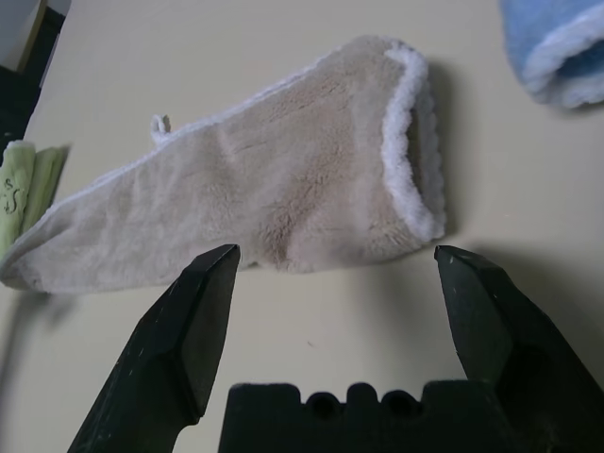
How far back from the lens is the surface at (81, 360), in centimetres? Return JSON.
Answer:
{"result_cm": 31.0}
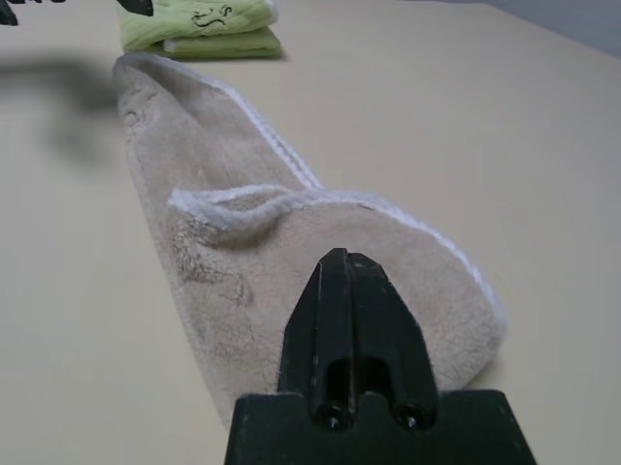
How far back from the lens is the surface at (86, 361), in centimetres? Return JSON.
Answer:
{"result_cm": 16.4}
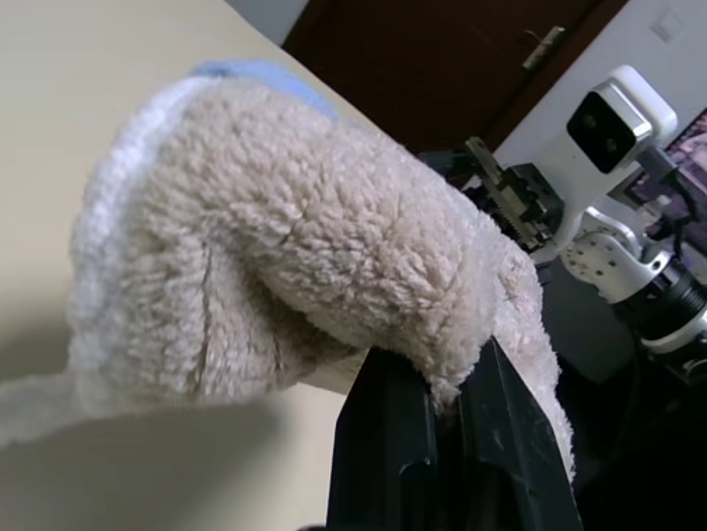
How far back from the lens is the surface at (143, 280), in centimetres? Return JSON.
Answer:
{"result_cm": 8.4}
